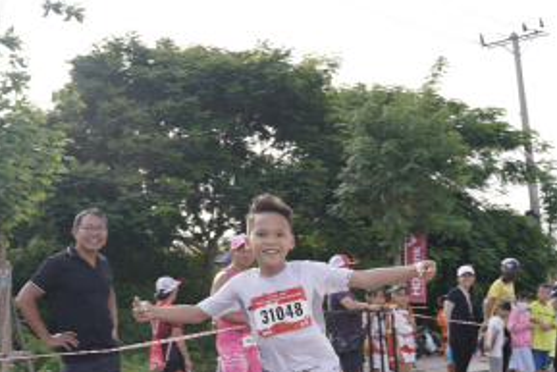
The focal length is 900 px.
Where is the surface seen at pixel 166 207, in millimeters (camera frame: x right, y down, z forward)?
(-3366, 645, 27227)

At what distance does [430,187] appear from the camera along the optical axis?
20882 mm

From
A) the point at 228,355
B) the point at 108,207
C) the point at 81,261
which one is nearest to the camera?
the point at 81,261

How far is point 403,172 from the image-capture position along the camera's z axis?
20.8 meters

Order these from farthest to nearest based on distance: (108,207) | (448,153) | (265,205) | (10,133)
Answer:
(108,207) → (448,153) → (10,133) → (265,205)

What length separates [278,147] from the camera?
103 feet

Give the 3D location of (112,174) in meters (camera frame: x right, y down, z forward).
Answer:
(-5.22, -0.35, 28.56)

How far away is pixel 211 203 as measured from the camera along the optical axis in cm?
3061

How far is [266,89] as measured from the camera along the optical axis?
30.4m

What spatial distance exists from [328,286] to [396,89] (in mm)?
23332

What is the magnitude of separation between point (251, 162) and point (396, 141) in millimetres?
10117

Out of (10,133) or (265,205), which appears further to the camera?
(10,133)

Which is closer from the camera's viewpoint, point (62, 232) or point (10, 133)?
point (10, 133)

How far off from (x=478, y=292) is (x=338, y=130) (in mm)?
7114

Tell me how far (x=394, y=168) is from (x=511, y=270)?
8384 millimetres

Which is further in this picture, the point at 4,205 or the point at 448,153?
the point at 448,153

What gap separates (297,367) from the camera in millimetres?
4715

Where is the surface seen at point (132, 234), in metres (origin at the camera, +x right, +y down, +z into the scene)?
(-4.82, 1.59, 29.67)

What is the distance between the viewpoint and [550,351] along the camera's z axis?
13.6 metres

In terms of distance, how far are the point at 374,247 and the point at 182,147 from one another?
702 cm

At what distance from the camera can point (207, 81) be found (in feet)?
99.5

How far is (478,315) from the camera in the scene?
105ft

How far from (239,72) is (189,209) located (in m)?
4.88
